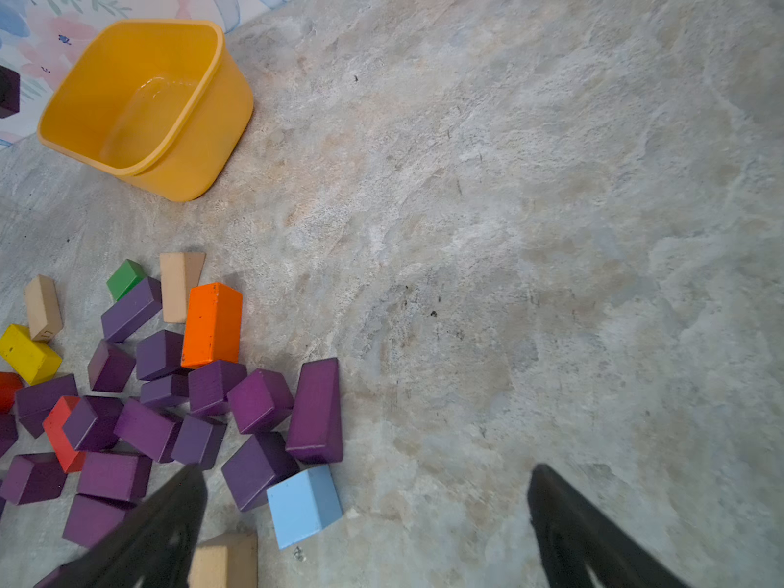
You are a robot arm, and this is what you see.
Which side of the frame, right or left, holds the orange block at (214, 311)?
Left.
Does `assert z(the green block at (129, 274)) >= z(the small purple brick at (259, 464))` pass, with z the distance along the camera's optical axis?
Yes.
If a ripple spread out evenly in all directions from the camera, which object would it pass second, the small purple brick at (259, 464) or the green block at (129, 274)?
The green block.
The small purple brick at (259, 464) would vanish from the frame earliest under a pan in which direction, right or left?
Right.
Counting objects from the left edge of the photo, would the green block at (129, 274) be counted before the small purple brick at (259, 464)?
Yes.
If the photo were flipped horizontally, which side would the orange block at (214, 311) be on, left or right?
Right.
